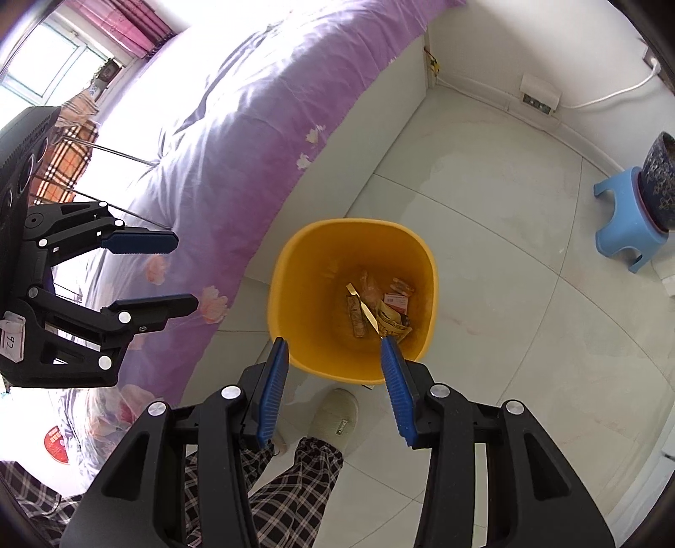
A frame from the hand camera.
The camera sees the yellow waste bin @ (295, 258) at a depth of 0.38 meters.
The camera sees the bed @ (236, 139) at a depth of 0.31 meters.
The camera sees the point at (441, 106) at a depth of 0.75 meters.
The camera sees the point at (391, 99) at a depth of 0.60 meters.
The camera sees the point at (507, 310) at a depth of 0.58 meters.
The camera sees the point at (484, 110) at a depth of 0.70 meters.
